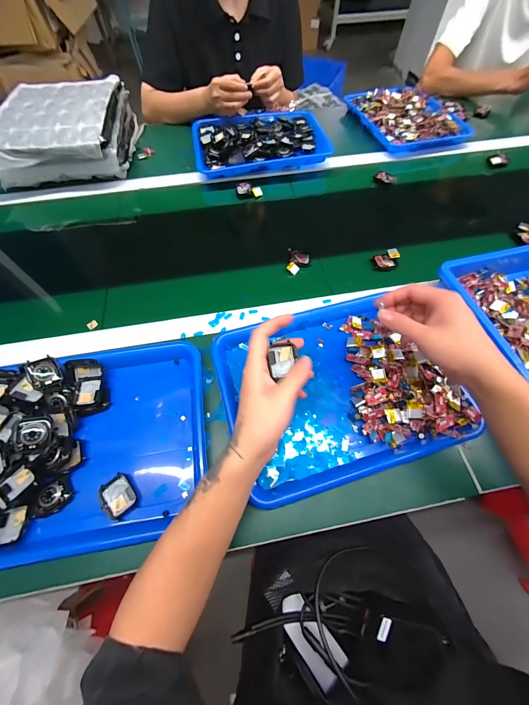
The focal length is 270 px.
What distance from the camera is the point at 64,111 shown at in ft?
1.951

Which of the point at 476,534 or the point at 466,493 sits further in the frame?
the point at 476,534

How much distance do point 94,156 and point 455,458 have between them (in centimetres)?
87.4

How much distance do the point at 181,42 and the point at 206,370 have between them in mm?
916

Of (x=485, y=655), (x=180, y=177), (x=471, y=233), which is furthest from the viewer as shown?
(x=471, y=233)

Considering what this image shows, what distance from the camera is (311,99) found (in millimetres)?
1366

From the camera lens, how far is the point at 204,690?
22.95 inches

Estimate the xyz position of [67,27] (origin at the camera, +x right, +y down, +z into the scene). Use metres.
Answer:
(-0.873, -1.439, 1.185)

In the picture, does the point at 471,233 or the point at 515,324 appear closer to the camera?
the point at 515,324

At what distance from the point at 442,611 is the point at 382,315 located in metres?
0.457

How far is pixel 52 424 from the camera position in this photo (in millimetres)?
351

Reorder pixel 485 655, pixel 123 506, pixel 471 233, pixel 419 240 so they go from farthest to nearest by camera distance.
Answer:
pixel 419 240
pixel 471 233
pixel 485 655
pixel 123 506

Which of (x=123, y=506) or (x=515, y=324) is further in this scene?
(x=515, y=324)

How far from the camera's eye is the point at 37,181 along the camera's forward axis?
61.5cm

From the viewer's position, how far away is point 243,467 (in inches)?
9.79

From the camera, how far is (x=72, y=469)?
1.122 ft

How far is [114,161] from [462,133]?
85.5 centimetres

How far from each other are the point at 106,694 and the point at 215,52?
1.173 metres

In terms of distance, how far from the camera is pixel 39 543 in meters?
0.316

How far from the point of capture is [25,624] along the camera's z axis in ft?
1.320

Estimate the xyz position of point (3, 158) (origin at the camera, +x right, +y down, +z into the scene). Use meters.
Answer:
(-0.545, -0.405, 0.558)

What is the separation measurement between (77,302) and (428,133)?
117.2 cm

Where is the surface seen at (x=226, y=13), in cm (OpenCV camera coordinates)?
(-9.7, -85.8, 67.6)
